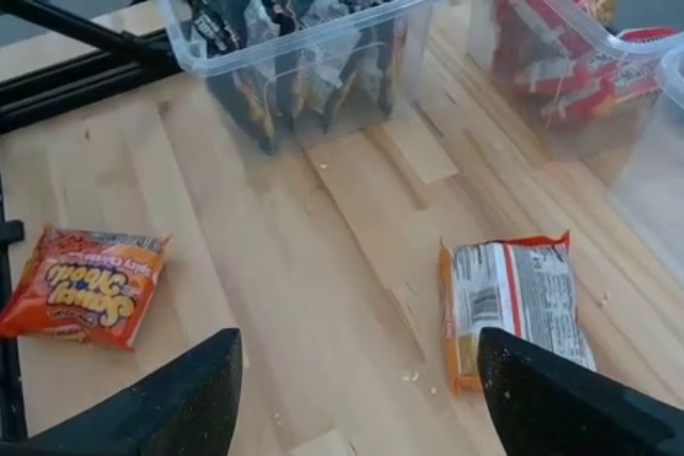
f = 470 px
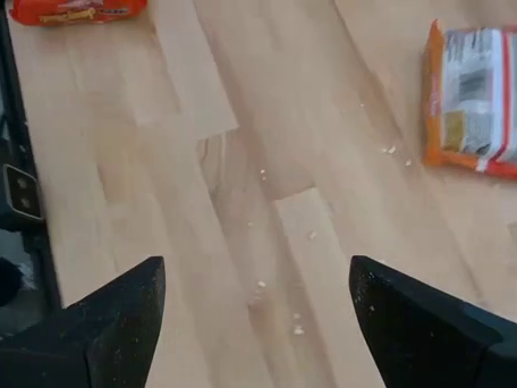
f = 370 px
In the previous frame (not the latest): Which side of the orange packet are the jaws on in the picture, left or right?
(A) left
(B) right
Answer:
(B)
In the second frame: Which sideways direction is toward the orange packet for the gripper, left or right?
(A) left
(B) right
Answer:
(B)
